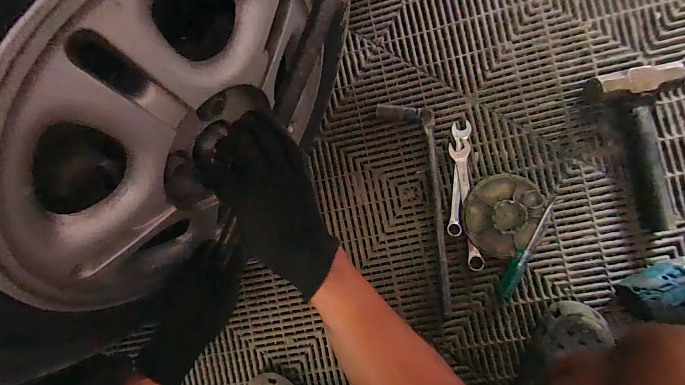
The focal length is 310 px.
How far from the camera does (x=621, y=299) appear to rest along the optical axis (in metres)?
0.491

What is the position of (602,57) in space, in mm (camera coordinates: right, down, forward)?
(440, -228, 527)

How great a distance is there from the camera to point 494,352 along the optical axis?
0.535 meters

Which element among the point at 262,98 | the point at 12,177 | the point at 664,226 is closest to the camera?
the point at 12,177

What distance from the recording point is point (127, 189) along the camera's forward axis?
25.9 cm

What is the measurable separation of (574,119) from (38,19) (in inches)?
26.38

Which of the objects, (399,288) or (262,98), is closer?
(262,98)

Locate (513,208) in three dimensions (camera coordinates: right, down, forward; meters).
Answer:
(0.288, 0.027, 0.524)

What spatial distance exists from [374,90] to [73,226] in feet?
1.596

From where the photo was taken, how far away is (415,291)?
561 mm

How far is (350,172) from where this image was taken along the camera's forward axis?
0.585 m

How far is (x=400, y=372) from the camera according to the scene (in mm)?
284

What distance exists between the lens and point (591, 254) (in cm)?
52.3

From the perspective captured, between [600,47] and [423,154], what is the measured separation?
0.336m

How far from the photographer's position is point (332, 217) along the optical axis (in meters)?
0.586

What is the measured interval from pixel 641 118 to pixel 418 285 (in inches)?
17.63

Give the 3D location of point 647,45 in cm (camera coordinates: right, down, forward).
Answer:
(49.6, -23.9, 50.6)

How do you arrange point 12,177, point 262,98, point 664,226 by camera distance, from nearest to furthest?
1. point 12,177
2. point 262,98
3. point 664,226

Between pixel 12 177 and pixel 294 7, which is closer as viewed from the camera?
pixel 12 177

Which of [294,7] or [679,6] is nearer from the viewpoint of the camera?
[294,7]

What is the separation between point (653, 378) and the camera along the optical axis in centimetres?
21.1

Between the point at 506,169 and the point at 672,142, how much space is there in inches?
10.19

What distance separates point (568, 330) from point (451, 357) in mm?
187
